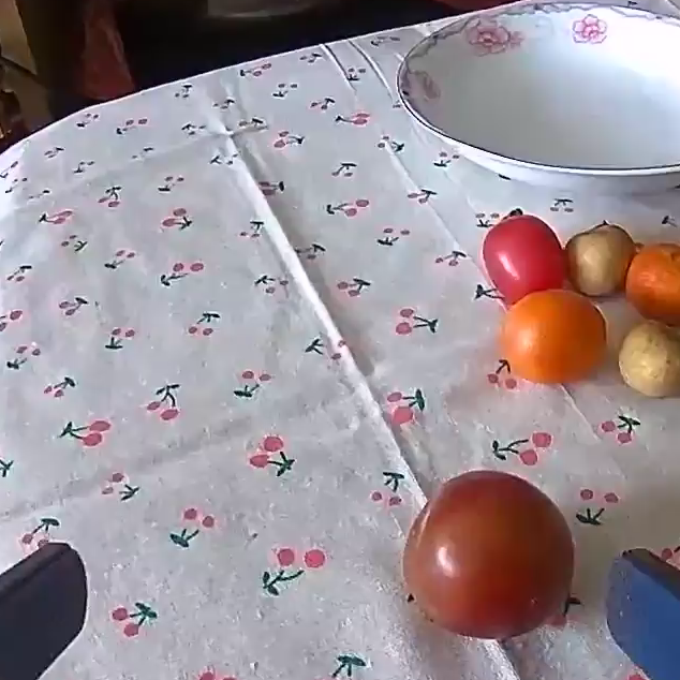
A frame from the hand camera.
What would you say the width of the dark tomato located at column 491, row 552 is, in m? 0.042 m.
